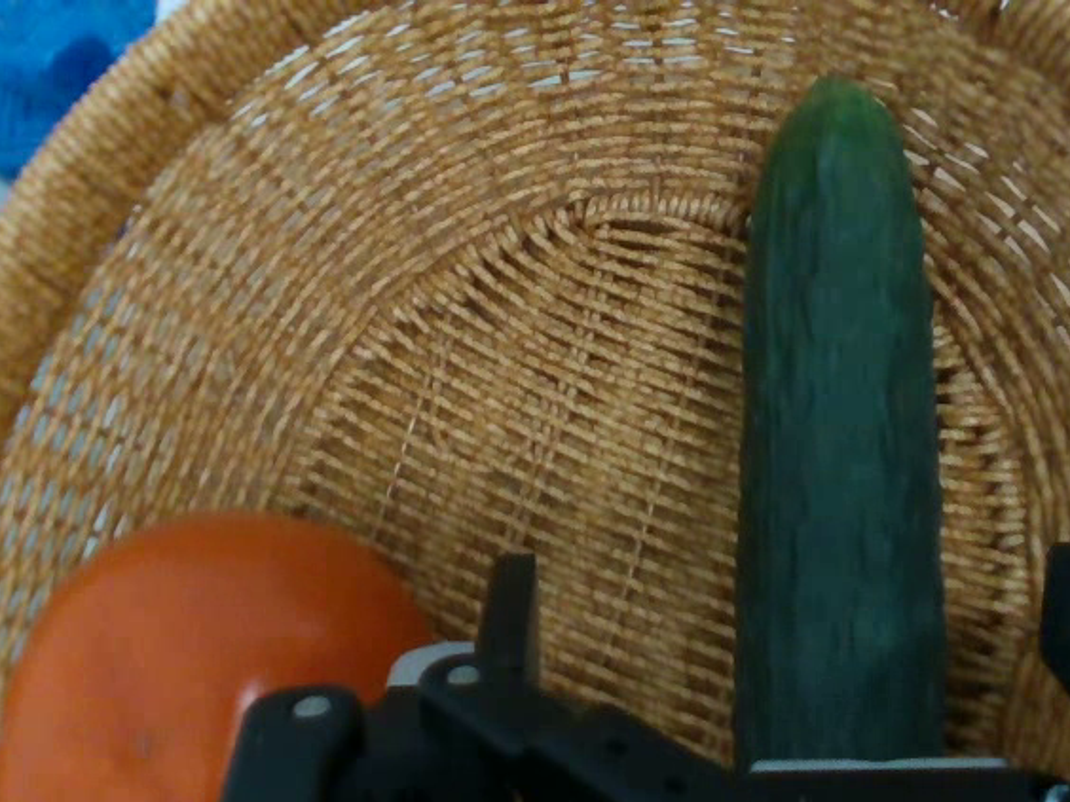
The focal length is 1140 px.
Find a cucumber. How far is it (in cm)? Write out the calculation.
Pixel: (837, 577)
Edge pixels: (744, 422), (936, 424)
Span in pixels = sqrt((936 - 744)^2 + (424 - 422)^2) = 192 px
Real span ≈ 3.6 cm
Depth = focal length * real span / span in pixels = 1140 * 3.6 / 192 = 21.4 cm
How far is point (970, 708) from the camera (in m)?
0.234
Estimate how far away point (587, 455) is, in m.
0.262
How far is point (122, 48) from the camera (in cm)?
42.3
